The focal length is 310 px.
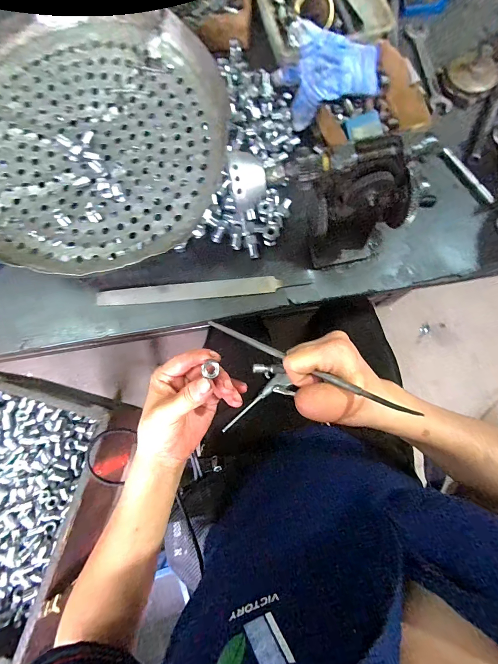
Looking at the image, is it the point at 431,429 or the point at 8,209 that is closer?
the point at 431,429

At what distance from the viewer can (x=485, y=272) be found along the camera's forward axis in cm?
46.3

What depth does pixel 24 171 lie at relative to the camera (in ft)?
1.420

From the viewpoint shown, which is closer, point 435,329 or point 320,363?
point 320,363

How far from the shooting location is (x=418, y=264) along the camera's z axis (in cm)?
45.6

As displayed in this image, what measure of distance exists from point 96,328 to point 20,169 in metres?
0.239

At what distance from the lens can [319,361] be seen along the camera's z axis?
0.251m

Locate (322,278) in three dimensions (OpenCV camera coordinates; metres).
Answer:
(0.105, -0.077, 0.447)

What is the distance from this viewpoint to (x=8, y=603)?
0.449 metres

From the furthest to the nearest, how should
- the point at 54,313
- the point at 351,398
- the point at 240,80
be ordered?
the point at 240,80 > the point at 54,313 > the point at 351,398

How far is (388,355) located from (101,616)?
1.747ft

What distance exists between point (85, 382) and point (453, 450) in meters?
0.971

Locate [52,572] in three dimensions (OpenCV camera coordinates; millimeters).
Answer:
(-269, 329, 428)

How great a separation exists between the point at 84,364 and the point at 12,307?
1.843 ft

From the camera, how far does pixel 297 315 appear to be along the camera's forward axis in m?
0.645

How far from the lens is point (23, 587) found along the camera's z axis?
447 mm

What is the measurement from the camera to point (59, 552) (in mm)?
432

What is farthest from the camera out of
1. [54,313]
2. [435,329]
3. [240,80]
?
[435,329]

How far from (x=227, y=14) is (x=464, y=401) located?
3.900ft

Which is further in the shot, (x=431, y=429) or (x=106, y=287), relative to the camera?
(x=106, y=287)

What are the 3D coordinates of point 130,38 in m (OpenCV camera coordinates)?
(-0.164, -0.406, 0.433)

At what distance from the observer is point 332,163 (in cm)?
29.3

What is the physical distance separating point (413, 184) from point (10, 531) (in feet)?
2.261
